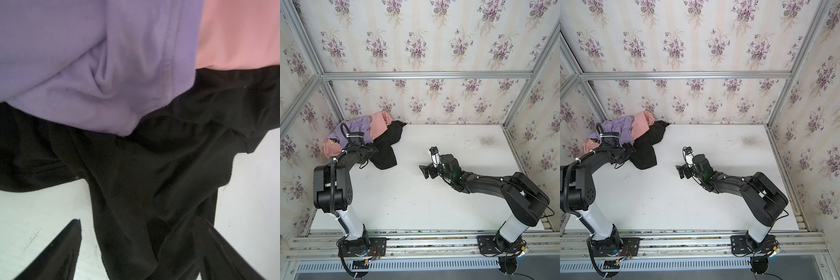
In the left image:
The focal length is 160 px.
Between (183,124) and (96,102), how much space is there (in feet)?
0.287

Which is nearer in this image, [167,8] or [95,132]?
[167,8]

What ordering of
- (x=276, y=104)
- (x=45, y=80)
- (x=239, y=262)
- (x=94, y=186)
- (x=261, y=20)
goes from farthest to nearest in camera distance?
(x=276, y=104) > (x=261, y=20) > (x=94, y=186) > (x=45, y=80) > (x=239, y=262)

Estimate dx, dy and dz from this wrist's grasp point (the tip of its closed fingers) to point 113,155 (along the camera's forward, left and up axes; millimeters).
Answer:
(29, 20, 39)

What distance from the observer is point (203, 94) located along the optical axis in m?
0.145

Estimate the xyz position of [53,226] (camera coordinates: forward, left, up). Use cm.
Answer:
(13.4, 7.3, -6.9)

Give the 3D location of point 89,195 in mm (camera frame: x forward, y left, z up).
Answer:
(146, 47, -48)

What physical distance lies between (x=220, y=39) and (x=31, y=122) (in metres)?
0.165

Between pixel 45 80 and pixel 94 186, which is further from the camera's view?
pixel 94 186

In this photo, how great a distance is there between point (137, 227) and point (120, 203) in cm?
2.7

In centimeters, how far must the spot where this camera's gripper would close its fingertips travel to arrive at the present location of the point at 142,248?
5.5

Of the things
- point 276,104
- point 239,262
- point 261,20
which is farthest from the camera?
point 276,104

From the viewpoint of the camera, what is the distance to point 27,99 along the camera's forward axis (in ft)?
0.310

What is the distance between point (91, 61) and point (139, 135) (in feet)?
0.237

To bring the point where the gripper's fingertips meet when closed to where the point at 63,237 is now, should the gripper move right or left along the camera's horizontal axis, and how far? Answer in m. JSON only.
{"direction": "left", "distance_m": 0.036}

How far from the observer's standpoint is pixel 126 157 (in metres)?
0.142

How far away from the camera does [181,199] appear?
169 mm

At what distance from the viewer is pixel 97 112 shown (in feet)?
0.370

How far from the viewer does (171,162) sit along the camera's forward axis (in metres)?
0.157

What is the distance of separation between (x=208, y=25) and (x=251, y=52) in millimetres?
53

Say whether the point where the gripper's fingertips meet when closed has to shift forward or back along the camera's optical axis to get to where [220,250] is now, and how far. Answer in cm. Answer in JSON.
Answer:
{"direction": "back", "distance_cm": 2.6}

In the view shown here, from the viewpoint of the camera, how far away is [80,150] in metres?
0.115

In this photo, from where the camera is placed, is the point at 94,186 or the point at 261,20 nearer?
the point at 94,186

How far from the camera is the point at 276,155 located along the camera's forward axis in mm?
278

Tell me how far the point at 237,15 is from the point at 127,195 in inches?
6.83

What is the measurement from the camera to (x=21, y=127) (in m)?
0.107

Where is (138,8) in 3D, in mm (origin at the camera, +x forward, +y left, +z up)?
(89, 1, 71)
